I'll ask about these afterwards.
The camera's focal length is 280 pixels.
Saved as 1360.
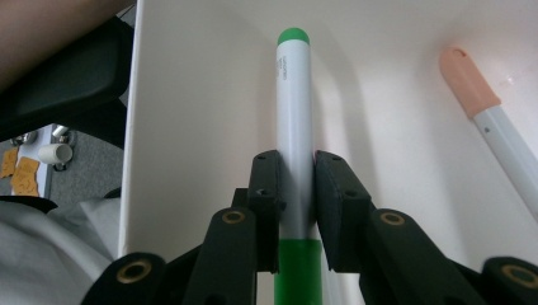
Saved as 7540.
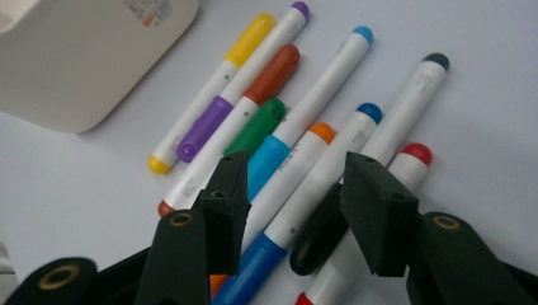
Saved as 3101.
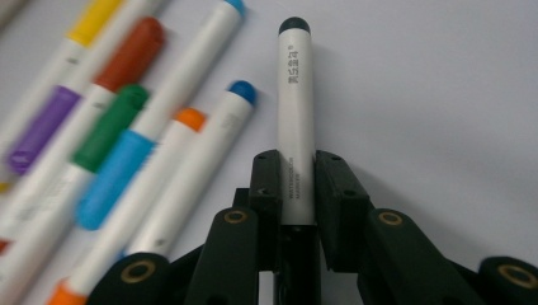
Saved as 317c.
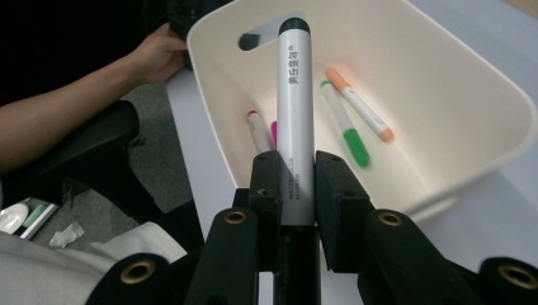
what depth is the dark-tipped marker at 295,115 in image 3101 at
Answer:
around 3.9 inches
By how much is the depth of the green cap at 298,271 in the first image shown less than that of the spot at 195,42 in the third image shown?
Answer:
2.1 inches
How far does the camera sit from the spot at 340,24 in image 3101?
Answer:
around 5.7 inches
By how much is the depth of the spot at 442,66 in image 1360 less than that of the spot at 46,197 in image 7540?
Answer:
1.5 inches
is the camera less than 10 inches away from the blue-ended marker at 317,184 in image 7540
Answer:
yes
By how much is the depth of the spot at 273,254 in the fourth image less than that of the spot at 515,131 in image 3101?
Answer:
1.7 inches
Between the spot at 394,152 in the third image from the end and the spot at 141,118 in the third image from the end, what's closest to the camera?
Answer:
the spot at 394,152 in the third image from the end
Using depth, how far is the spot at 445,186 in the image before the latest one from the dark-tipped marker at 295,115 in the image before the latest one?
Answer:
around 2.9 inches
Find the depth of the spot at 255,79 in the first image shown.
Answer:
around 6.1 inches
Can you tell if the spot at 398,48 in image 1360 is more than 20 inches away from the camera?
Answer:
no
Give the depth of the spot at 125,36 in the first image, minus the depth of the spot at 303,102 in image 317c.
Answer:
6.9 inches
